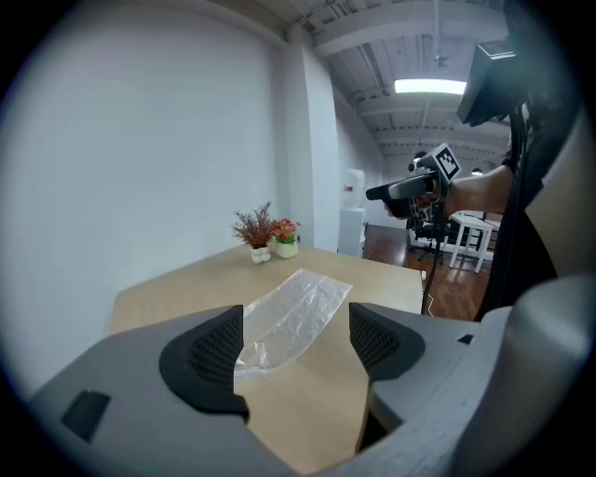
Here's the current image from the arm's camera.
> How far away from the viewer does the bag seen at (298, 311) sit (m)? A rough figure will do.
0.38 meters.
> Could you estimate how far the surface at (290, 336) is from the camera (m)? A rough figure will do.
That's 0.31 meters.
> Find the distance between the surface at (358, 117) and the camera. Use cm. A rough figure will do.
About 253 centimeters.
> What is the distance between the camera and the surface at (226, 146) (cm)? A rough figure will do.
Approximately 76 centimeters.
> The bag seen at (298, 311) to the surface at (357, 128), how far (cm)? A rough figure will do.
My estimate is 362 centimeters.
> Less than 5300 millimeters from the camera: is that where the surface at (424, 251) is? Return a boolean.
true
